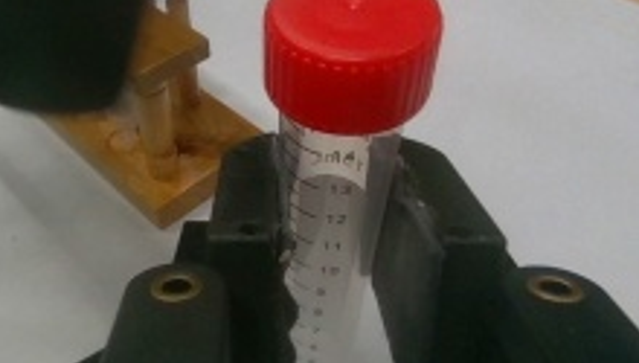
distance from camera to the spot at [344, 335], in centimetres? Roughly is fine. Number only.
10
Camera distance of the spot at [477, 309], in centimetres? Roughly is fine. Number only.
8
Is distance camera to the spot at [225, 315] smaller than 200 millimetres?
Yes
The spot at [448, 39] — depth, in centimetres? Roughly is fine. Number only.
38
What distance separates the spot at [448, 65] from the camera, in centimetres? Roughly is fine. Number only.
37
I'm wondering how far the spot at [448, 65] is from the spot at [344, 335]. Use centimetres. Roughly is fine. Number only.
29
